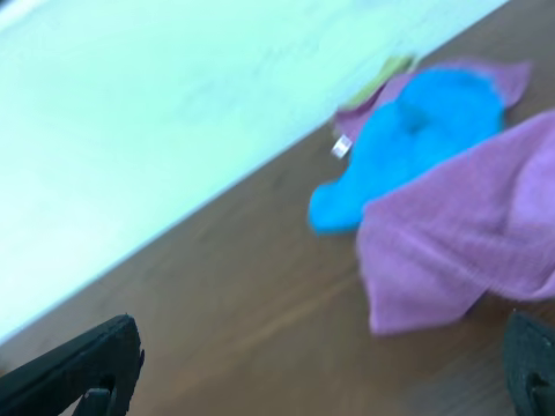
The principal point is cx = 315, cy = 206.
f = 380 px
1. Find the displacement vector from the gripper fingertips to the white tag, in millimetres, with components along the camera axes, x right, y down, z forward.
(34, -115, 425)
